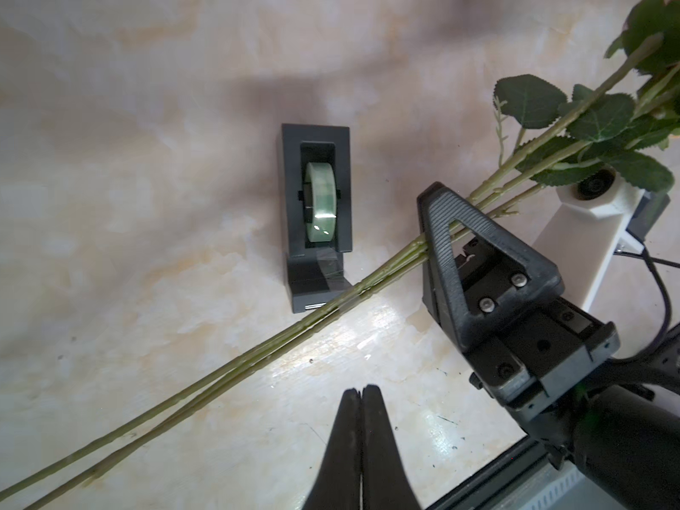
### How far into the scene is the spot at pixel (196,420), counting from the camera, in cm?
About 24.5 cm

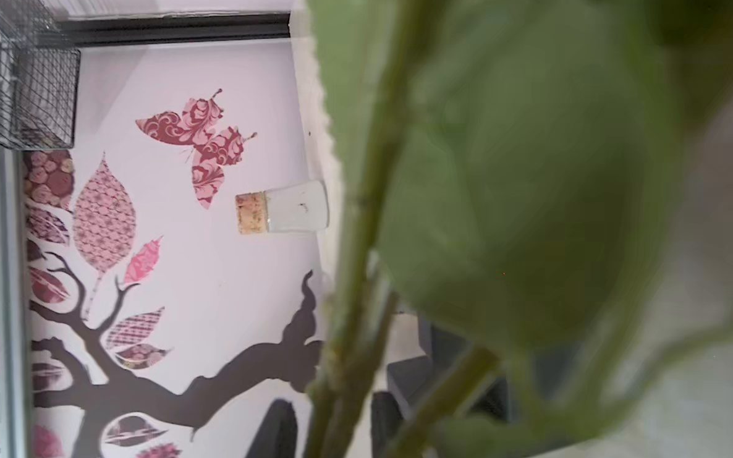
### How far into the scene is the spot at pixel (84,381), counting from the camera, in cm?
About 59.5 cm

